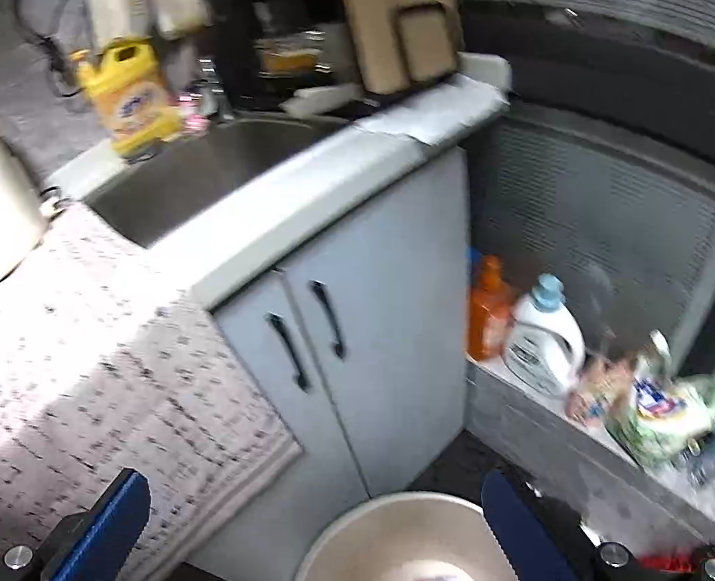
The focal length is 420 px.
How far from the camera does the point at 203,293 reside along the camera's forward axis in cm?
35.3

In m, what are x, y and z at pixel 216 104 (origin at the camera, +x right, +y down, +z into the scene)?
(-0.241, -0.342, 0.679)

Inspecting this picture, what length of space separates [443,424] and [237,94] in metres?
0.83

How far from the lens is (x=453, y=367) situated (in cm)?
85.2

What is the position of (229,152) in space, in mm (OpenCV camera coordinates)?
(-229, -261, 729)

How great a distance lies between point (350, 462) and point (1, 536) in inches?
22.74

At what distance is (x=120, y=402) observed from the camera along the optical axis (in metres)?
0.32

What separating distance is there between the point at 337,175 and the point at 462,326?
464mm

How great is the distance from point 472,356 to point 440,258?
33.5 cm

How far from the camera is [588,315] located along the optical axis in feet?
2.41

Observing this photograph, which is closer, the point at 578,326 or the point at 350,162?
the point at 350,162

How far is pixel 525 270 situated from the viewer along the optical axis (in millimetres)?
804

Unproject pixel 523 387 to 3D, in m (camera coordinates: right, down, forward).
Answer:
(0.351, 0.193, 0.821)

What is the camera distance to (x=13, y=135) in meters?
0.56

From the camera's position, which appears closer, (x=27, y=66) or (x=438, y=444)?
(x=27, y=66)

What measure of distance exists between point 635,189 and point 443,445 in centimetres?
76.9

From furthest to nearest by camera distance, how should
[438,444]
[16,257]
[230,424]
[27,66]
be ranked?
[438,444] → [27,66] → [16,257] → [230,424]

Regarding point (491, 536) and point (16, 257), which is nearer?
point (491, 536)

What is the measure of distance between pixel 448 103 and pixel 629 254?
385 mm

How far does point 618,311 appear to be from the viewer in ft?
2.21

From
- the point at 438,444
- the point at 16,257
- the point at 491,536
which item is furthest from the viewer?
the point at 438,444

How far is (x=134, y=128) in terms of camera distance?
2.233 feet

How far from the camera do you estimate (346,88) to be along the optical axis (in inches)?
19.69
